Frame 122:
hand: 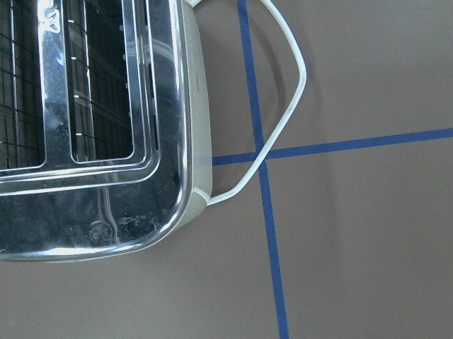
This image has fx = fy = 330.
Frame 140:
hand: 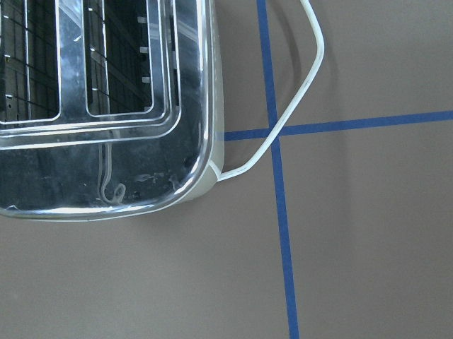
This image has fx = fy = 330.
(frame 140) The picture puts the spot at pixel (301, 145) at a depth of 14 inches.
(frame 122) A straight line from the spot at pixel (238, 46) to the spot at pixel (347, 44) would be 5 inches long.
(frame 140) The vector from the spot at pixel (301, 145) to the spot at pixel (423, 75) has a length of 6 inches.
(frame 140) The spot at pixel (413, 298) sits 14 inches from the camera.
